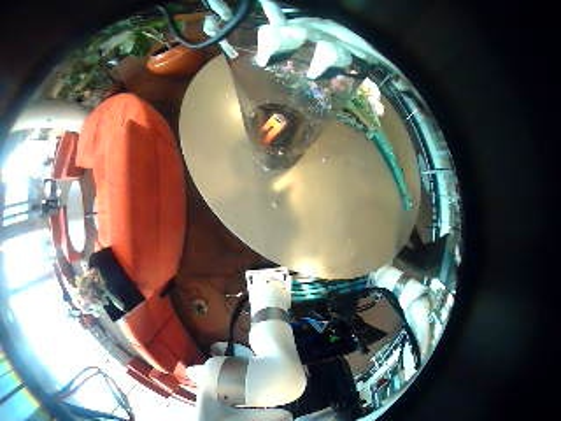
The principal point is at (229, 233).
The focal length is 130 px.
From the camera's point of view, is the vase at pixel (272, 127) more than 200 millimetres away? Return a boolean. False
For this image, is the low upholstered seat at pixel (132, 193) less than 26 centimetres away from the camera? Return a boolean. False
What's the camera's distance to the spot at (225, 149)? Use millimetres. 273 millimetres.
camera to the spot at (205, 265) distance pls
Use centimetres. 112.1 centimetres.
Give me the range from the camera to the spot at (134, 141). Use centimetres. 48.2 centimetres.
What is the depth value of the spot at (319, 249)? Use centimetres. 27.6 centimetres.
